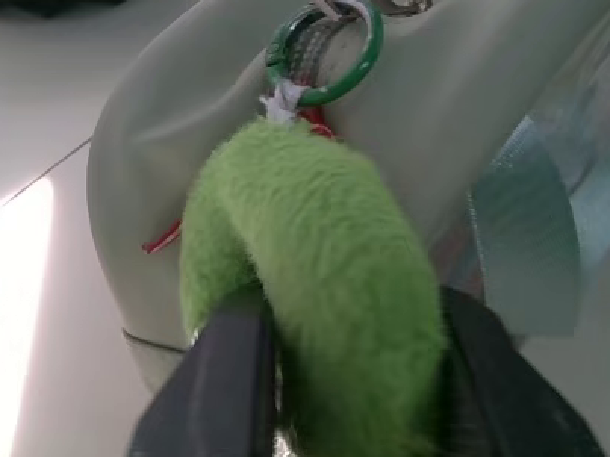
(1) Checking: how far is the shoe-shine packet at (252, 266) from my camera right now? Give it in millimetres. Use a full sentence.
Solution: The camera can't see the shoe-shine packet from here.
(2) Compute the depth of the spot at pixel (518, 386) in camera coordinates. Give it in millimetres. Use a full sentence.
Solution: The spot at pixel (518, 386) sits 66 mm from the camera.
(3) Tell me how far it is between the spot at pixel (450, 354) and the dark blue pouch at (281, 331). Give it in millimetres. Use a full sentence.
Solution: No dark blue pouch in view, so I can't say.
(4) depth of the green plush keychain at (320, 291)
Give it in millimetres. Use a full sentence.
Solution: In camera coordinates, the green plush keychain at (320, 291) has a depth of 73 mm.
